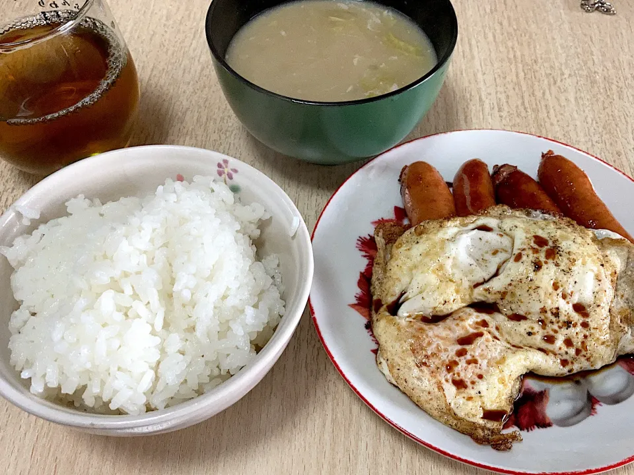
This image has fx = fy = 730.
Distance (pixel [158, 26], the sausage at [520, 190]): 24.3 cm
Distance (the grilled sausage at [425, 193], pixel [174, 130]): 14.0 cm
Distance (pixel [405, 6], pixel [177, 363]): 20.8 cm
which nearer the grilled sausage at [425, 193] vs pixel [174, 130]: The grilled sausage at [425, 193]
pixel [405, 6] depth from viewpoint: 35.9 cm
closer one (the sausage at [520, 190], pixel [177, 363]): Pixel [177, 363]
distance from camera to pixel [158, 26]: 44.1 cm
